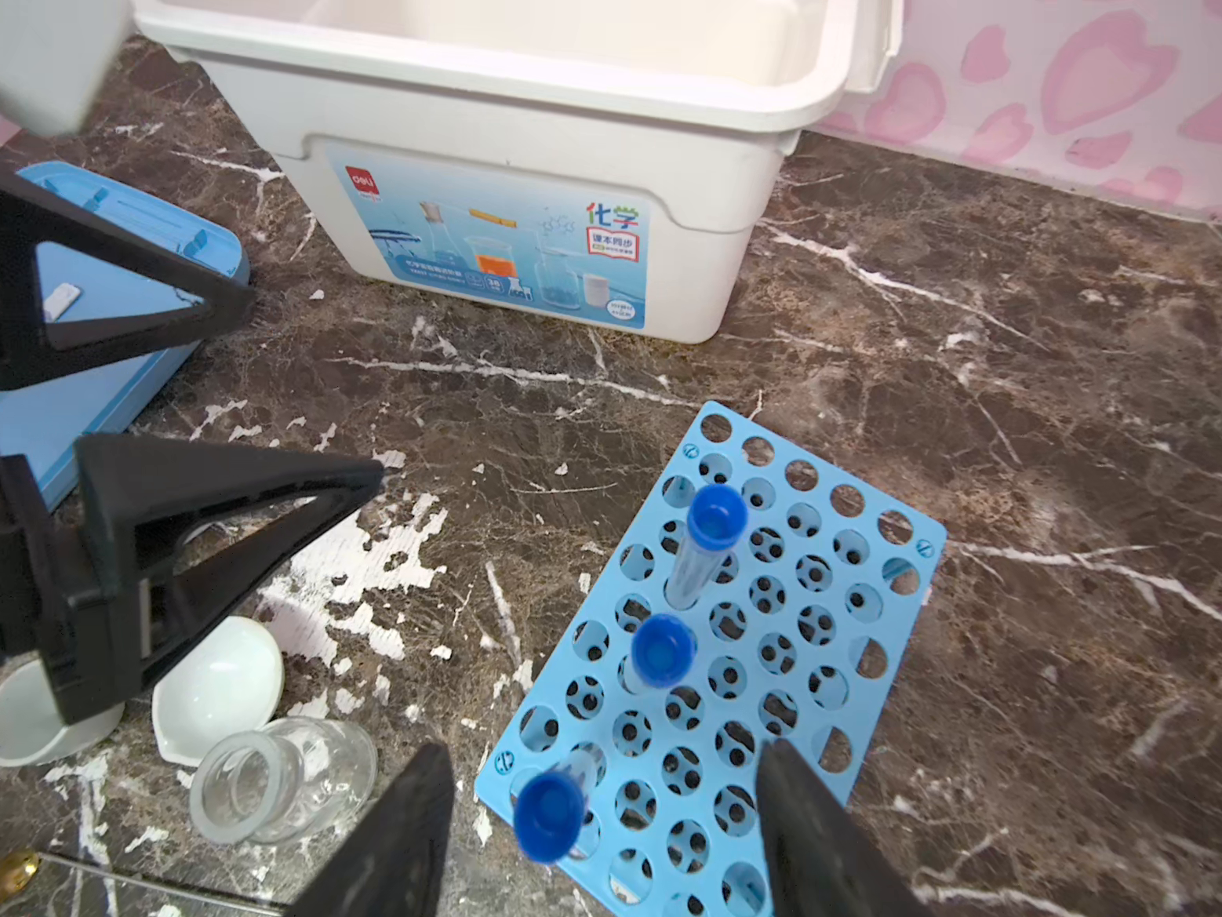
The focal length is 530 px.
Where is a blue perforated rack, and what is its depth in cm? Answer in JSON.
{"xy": [801, 620], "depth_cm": 23.7}
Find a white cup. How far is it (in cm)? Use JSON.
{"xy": [22, 731], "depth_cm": 24.9}
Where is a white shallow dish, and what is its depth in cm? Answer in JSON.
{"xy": [216, 698], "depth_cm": 26.8}
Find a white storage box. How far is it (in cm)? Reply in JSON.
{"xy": [524, 152], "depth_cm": 24.9}
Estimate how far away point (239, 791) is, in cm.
20.5
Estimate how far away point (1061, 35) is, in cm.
37.1
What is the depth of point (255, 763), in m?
0.206
